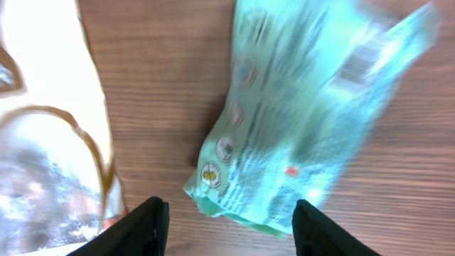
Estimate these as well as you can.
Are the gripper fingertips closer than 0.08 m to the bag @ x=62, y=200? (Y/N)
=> N
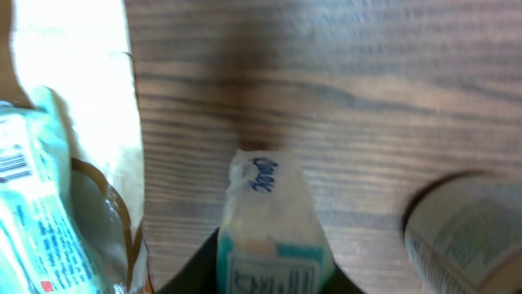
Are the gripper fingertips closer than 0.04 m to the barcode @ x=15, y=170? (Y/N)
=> N
